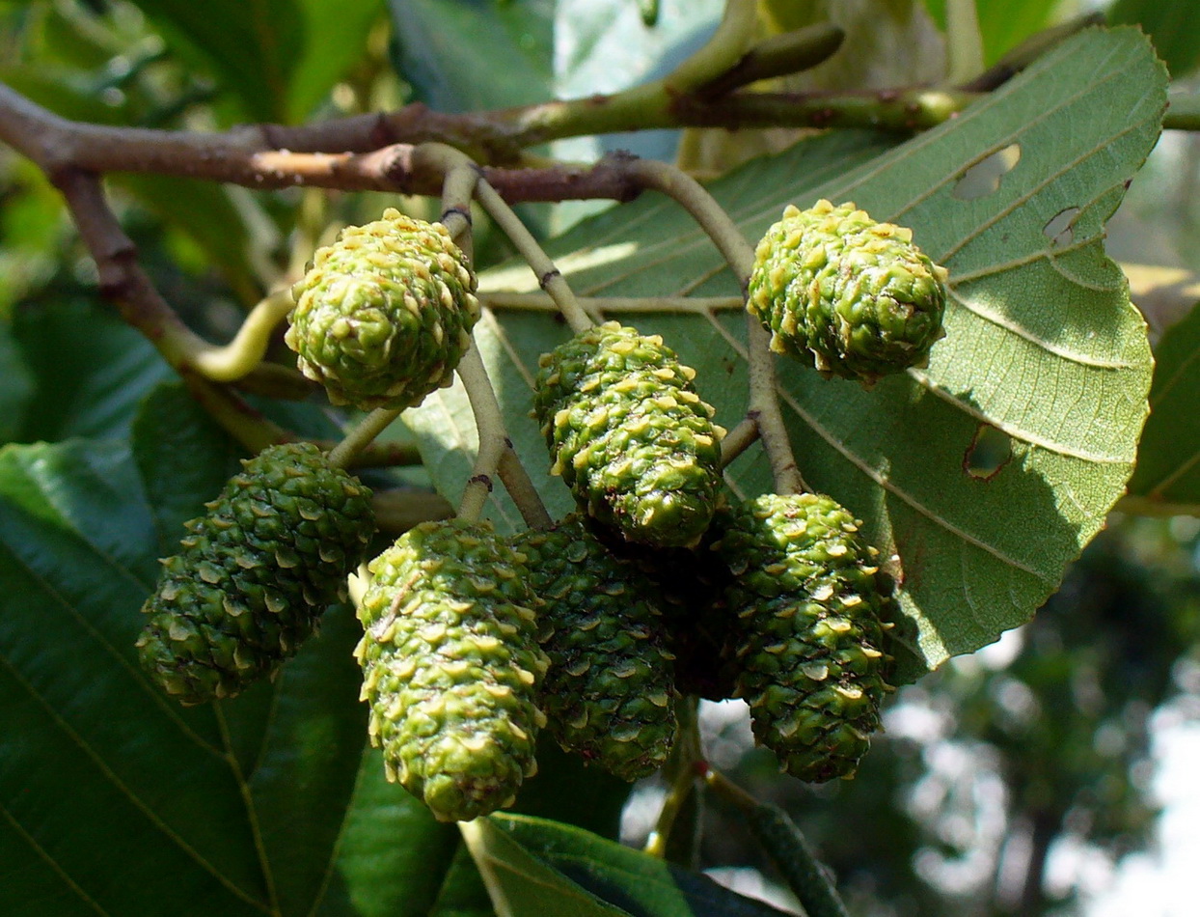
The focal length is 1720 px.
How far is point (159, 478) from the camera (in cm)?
17.4
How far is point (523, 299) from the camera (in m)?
0.166
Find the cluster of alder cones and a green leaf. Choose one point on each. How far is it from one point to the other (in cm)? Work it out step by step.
Cluster of alder cones: pixel (581, 572), depth ≈ 12.8 cm
Green leaf: pixel (974, 384), depth ≈ 14.5 cm
Offset across the image ≈ 3.6 cm
Depth offset = 14.5 - 12.8 = 1.7 cm
Total distance = √(offset across the image² + depth offset²) = √(3.6² + 1.7²) = 4.0 cm
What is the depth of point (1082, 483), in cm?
14.0
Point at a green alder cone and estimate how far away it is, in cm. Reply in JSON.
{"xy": [451, 667], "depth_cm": 11.7}
